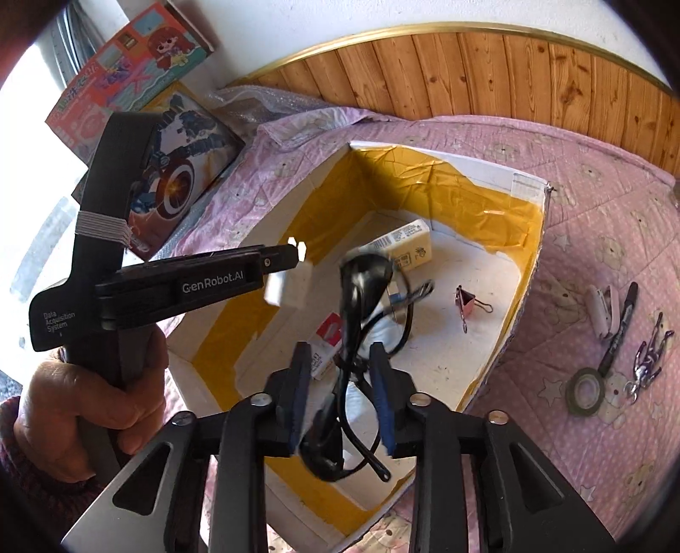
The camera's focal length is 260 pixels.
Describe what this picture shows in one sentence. Two grippers, one of them held by a visible hand, are handling items over an open white box lined with yellow tape, which sits on a pink patterned quilt with a few small objects lying to its right.
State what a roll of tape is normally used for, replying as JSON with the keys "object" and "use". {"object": "roll of tape", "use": "sticking things together or sealing packages"}
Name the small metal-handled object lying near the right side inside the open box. a binder clip
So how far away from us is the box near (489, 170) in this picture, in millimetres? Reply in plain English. 186 mm or so.
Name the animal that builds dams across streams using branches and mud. the beaver
